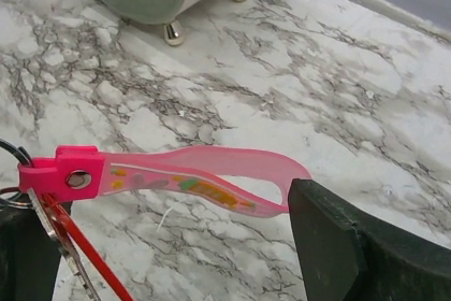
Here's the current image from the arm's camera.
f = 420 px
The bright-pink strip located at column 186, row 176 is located 1.1 cm from the end effector's fingertips.
